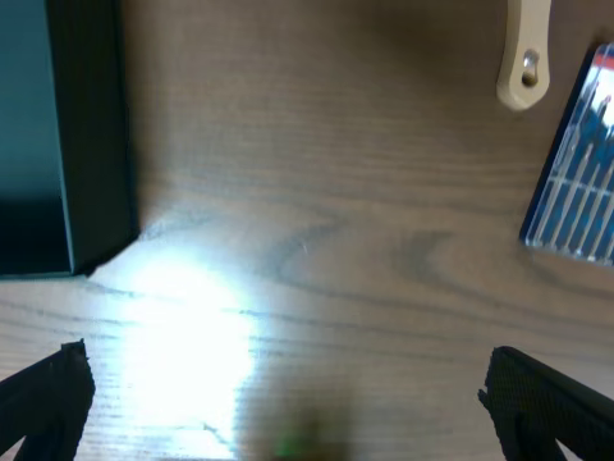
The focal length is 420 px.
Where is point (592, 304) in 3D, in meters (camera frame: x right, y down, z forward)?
(0.202, 0.052, 0.303)

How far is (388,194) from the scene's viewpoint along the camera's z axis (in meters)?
0.277

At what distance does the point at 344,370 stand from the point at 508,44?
23.9cm

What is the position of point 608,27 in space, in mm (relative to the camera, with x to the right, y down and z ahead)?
(188, -127, 266)

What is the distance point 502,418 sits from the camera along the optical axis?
91 mm

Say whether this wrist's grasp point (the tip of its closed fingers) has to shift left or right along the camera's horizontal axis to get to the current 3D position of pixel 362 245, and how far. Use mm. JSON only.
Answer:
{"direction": "right", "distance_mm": 42}

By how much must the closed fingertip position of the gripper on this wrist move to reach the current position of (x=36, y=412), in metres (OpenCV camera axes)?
(-0.045, -0.001, -0.021)

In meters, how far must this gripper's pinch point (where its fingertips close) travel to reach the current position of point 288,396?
0.223

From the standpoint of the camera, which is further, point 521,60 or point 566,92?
point 566,92

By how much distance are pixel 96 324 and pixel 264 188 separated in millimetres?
150

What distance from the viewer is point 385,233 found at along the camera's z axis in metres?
0.282

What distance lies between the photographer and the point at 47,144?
0.826ft

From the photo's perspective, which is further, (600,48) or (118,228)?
(600,48)

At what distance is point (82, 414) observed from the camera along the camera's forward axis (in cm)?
9.0

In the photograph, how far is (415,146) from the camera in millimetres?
272

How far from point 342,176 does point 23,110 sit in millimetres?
204

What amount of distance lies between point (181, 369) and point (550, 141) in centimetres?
29.5

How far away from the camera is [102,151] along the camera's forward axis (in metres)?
0.223

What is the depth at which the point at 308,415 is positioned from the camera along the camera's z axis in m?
0.305

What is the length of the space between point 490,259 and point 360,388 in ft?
0.425

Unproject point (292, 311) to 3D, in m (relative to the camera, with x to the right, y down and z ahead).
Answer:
(-0.011, 0.056, 0.288)

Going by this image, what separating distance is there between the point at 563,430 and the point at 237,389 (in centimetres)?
25.7

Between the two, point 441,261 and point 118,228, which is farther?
point 441,261

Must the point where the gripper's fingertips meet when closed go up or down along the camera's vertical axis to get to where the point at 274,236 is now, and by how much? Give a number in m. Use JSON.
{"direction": "up", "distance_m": 0.031}

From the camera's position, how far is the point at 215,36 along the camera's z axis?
0.250 m
